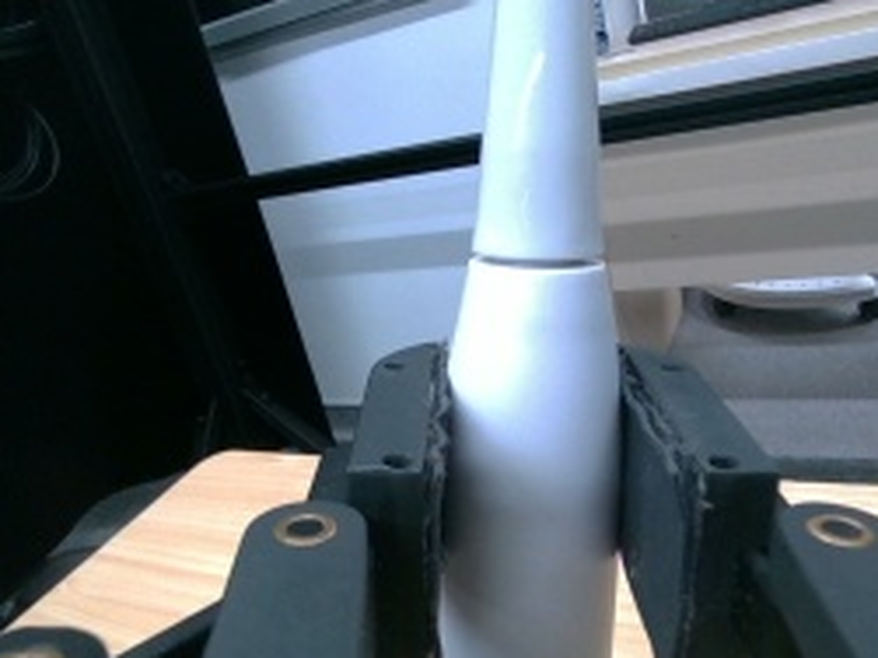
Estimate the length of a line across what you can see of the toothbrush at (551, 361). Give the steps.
Physical size ~ 2.1 cm
Endpoints: (449, 358), (617, 363)
Size in the image = sqrt((617 - 449)**2 + (363 - 358)**2) = 168 px
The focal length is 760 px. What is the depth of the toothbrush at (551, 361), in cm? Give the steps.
Depth = focal length * physical size / size in the image = 760 * 2.1 / 168 = 9.5 cm
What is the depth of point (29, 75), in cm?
127.2
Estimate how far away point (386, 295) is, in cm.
159.5
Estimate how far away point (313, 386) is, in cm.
159.7
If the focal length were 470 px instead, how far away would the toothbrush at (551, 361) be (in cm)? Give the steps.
Depth = focal length * physical size / size in the image = 470 * 2.1 / 168 = 5.9 cm
